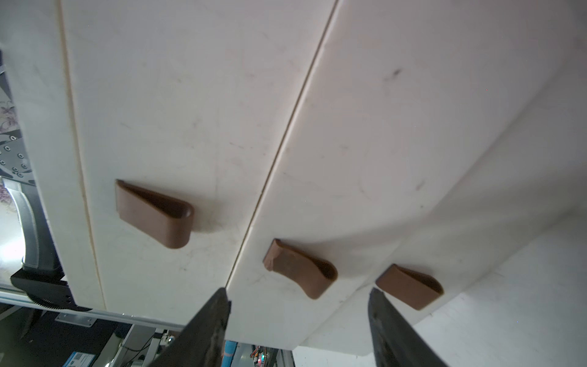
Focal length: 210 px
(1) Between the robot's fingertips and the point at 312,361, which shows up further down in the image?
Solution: In the image, the point at 312,361 appears further down.
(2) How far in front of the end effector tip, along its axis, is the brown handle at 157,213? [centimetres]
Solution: Estimated 1.2 centimetres.
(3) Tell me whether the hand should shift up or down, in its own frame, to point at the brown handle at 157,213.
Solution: Move the gripper up.
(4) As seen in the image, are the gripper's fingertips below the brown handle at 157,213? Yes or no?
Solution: Yes.
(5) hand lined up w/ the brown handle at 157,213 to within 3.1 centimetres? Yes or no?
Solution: no
